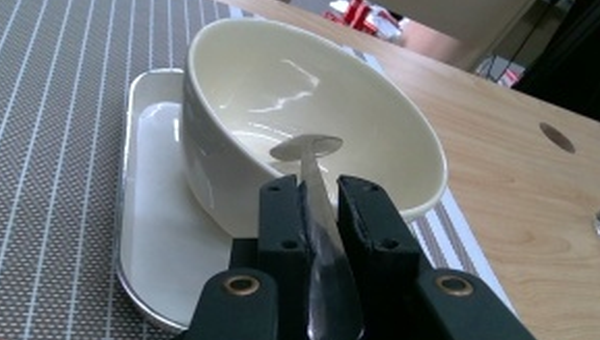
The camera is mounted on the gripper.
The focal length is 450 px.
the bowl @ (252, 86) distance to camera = 0.228 m
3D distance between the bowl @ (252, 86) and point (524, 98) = 0.464 m
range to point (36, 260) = 0.159 m
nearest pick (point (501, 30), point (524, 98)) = Point (524, 98)
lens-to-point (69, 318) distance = 0.150 m
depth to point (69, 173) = 0.191 m
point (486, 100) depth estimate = 0.502 m
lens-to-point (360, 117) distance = 0.241 m
